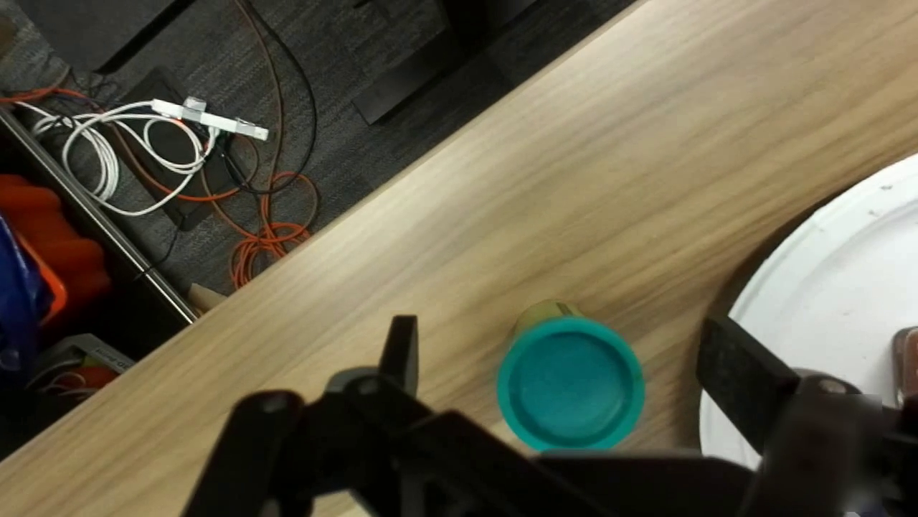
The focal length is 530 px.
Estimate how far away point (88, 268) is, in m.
1.21
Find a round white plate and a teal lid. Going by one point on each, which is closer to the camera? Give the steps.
Round white plate: at (827, 302), depth ≈ 22.0 cm
Teal lid: at (569, 378), depth ≈ 18.6 cm
Comparison: 18.6 < 22.0
Closer: teal lid
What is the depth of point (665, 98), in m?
0.21
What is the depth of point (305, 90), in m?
1.28
